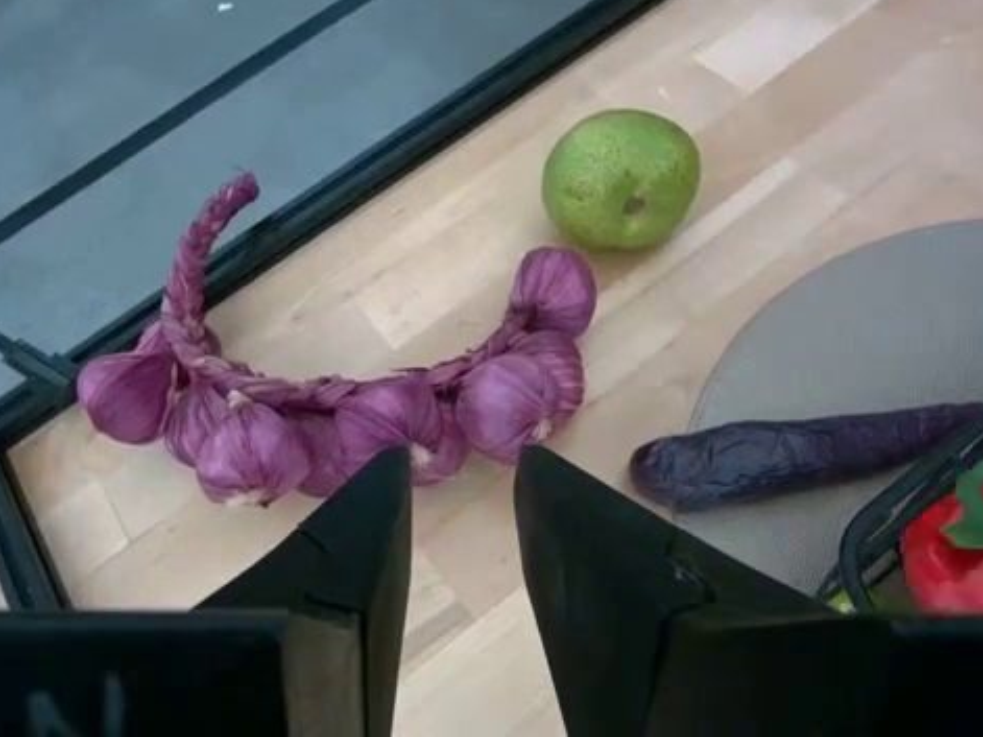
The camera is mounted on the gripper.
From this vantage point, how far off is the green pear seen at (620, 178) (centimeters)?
34.3
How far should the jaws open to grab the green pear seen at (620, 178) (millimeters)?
80
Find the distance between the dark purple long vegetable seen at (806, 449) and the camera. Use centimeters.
30.0
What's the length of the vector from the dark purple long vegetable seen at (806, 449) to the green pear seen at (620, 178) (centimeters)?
15.6
